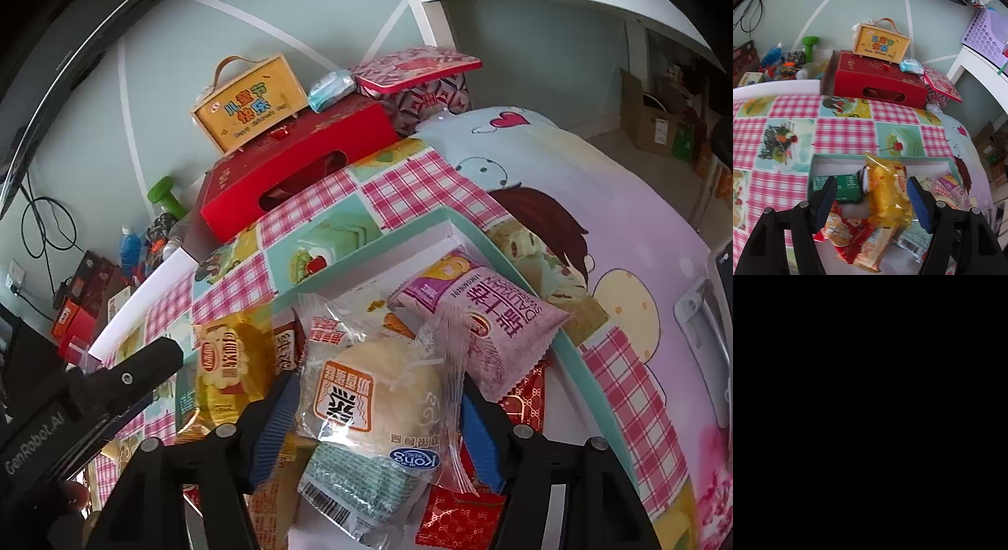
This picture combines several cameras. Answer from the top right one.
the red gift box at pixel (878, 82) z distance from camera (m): 0.388
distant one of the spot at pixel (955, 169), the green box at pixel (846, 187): spot at pixel (955, 169)
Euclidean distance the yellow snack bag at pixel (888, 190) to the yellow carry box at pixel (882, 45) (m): 0.504
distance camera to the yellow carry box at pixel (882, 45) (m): 0.416
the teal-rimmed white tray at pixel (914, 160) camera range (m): 0.243
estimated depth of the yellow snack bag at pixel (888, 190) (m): 0.140
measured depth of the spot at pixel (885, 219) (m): 0.142
